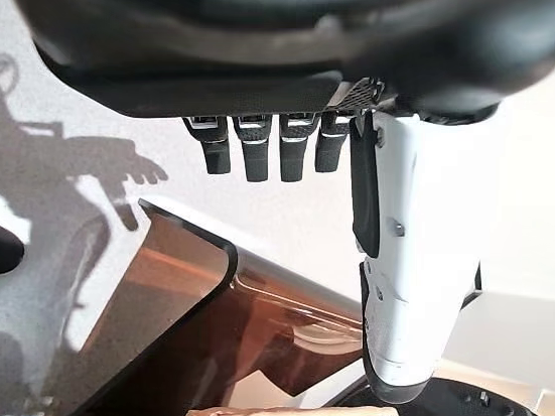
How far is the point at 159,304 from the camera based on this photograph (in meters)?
0.582

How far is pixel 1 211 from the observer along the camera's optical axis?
1.451 feet

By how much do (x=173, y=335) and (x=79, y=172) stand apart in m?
0.346

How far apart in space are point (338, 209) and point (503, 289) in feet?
3.552

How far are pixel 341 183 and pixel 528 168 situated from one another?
832mm

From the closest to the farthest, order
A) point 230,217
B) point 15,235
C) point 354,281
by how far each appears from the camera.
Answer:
point 15,235 < point 230,217 < point 354,281

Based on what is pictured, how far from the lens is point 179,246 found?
602 mm

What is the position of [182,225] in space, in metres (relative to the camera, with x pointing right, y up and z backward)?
(-0.106, -0.019, -0.364)

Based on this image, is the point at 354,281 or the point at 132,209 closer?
the point at 132,209

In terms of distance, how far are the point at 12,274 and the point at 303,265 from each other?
0.562 m

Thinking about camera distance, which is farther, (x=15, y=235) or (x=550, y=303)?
(x=550, y=303)

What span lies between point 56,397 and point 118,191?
1.054ft

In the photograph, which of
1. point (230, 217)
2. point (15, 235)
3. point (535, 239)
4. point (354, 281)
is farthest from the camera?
point (535, 239)

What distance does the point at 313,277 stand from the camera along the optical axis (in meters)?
0.832

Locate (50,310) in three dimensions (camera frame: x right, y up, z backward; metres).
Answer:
(-0.335, -0.151, -0.481)

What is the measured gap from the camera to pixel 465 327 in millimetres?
1232

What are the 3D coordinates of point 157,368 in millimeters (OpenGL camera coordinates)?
(-117, -156, -320)

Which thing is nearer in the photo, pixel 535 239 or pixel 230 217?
pixel 230 217

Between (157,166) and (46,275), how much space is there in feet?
0.772

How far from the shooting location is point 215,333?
30.2 centimetres

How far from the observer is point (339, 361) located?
0.446m

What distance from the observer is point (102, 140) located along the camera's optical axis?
519 mm

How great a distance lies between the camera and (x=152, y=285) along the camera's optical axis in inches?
22.59
